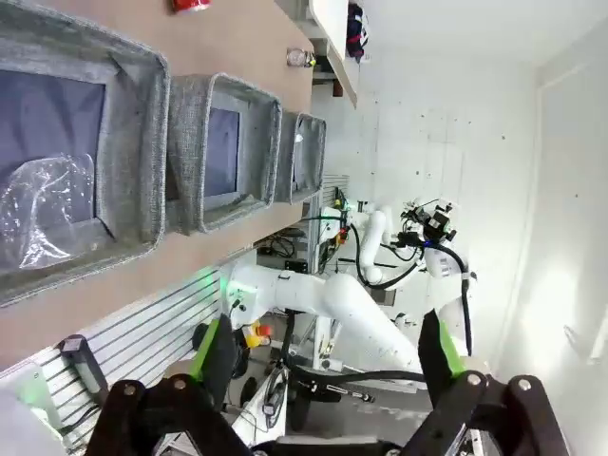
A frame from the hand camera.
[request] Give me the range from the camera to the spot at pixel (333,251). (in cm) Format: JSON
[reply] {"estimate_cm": 241.9}
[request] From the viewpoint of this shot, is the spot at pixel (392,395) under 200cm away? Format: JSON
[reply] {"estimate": false}
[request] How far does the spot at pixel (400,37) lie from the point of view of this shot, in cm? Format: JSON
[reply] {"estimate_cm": 286.5}
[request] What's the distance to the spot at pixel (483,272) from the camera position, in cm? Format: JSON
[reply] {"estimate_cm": 348.1}
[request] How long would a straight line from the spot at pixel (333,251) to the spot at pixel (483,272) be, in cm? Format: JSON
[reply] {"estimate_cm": 207.6}
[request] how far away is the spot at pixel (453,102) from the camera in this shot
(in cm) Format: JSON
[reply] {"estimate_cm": 319.2}
